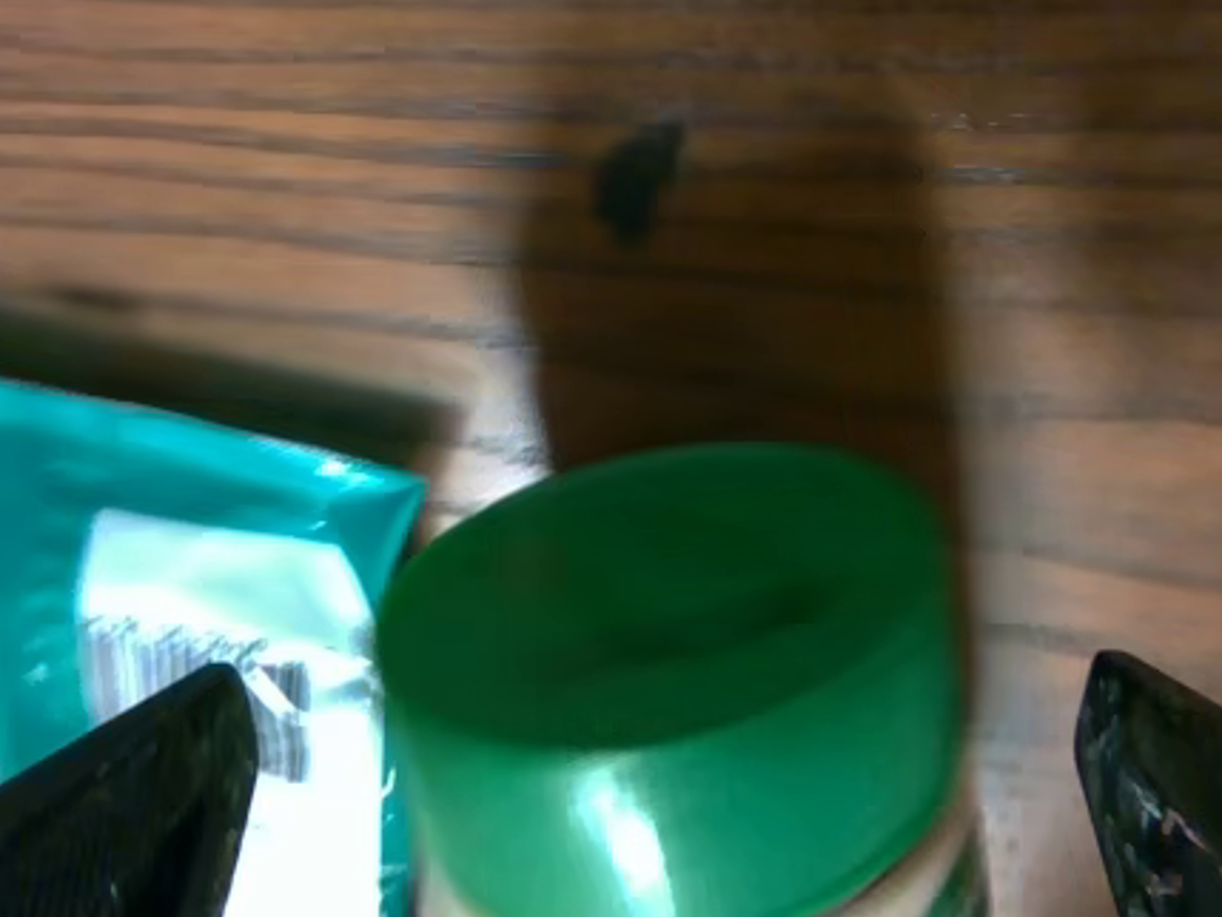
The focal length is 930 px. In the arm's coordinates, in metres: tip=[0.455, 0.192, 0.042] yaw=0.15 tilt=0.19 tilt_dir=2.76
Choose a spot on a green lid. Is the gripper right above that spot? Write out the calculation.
Green lid: at (679, 778)
Where the gripper would land: (647, 742)
Gap right in the image ≈ 0.004 m
Gap up in the image ≈ 0.001 m
Image right, in the arm's axes = (cos(yaw), sin(yaw)) = (cos(0.15), sin(0.15)) = (0.989, 0.149)
Image up, in the arm's axes = (-sin(yaw), cos(yaw)) = (-0.149, 0.989)
Move = gap right × image right + gap up × image up = 0.004 × (0.989, 0.149) + 0.001 × (-0.149, 0.989) = (0.004, 0.002) m
Target = tip + move = (0.455, 0.192) + (0.004, 0.002) = (0.459, 0.194) m
Distance to move = √(0.004² + 0.002²) = 0.004 m
Lined up (within 0.02 m)? 0.004 < 0.02, so yes
